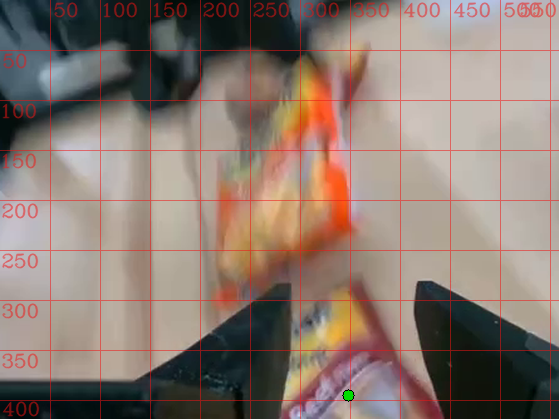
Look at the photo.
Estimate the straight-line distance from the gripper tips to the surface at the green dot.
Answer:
113 millimeters
